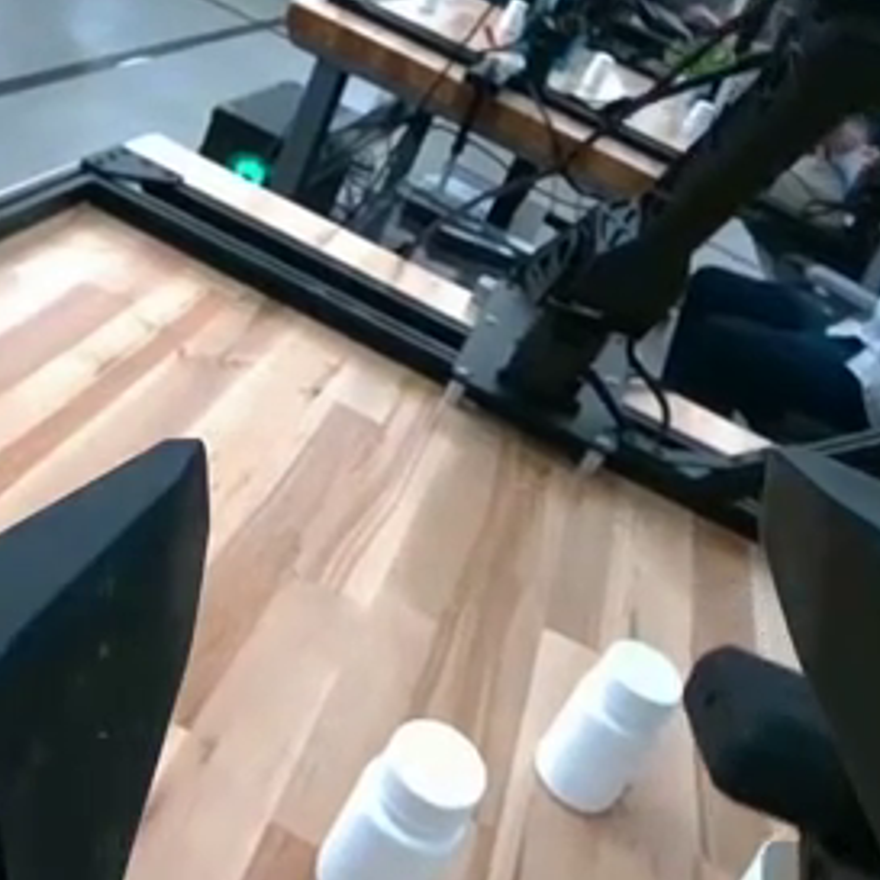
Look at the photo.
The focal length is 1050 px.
Q: Which one is closer to the lens, the white cap at <433, 778> or the bottle at <604, 733>, in this image?
A: The white cap
Q: what length is the bottle at <604, 733>
No need to be exact.
A: 0.08 metres
Q: Jaw opening for the bottle at <604, 733>? No need to be exact.
A: 0.04 metres
